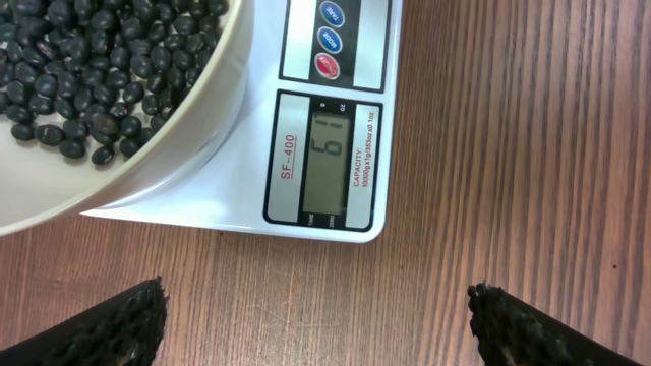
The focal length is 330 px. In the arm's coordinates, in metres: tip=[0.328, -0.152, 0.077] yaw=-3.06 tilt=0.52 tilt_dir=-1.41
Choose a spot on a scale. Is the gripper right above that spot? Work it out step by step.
Scale: at (292, 179)
Going straight down, the gripper lands at: (332, 255)
Gap right in the image ≈ -0.019 m
Gap up in the image ≈ 0.041 m
Image right, in the arm's axes = (cos(yaw), sin(yaw)) = (cos(-3.06), sin(-3.06)) = (-0.997, -0.082)
Image up, in the arm's axes = (-sin(yaw), cos(yaw)) = (0.082, -0.997)
Move = gap right × image right + gap up × image up = -0.019 × (-0.997, -0.082) + 0.041 × (0.082, -0.997) = (0.022, -0.039) m
Goal = tip + move = (0.328, -0.152) + (0.022, -0.039) = (0.350, -0.191) m
Distance to move = √(0.022² + (-0.039)²) = 0.045 m
Lined up (within 0.02 m)? 0.045 ≥ 0.02, so no
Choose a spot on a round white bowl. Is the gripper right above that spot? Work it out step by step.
Round white bowl: at (53, 187)
Going straight down, the gripper lands at: (332, 255)
Gap right in the image ≈ -0.115 m
Gap up in the image ≈ 0.034 m
Image right, in the arm's axes = (cos(yaw), sin(yaw)) = (cos(-3.06), sin(-3.06)) = (-0.997, -0.082)
Image up, in the arm's axes = (-sin(yaw), cos(yaw)) = (0.082, -0.997)
Move = gap right × image right + gap up × image up = -0.115 × (-0.997, -0.082) + 0.034 × (0.082, -0.997) = (0.117, -0.024) m
Goal = tip + move = (0.328, -0.152) + (0.117, -0.024) = (0.445, -0.176) m
Distance to move = √(0.117² + (-0.024)²) = 0.119 m
Lined up (within 0.02 m)? 0.119 ≥ 0.02, so no
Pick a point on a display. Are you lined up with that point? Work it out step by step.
Display: at (331, 125)
Going straight down, the gripper lands at: (332, 255)
Gap right in the image ≈ 0.000 m
Gap up in the image ≈ 0.068 m
Image right, in the arm's axes = (cos(yaw), sin(yaw)) = (cos(-3.06), sin(-3.06)) = (-0.997, -0.082)
Image up, in the arm's axes = (-sin(yaw), cos(yaw)) = (0.082, -0.997)
Move = gap right × image right + gap up × image up = 0.000 × (-0.997, -0.082) + 0.068 × (0.082, -0.997) = (0.006, -0.068) m
Goal = tip + move = (0.328, -0.152) + (0.006, -0.068) = (0.334, -0.220) m
Distance to move = √(0.006² + (-0.068)²) = 0.068 m
Lined up (within 0.02 m)? 0.068 ≥ 0.02, so no
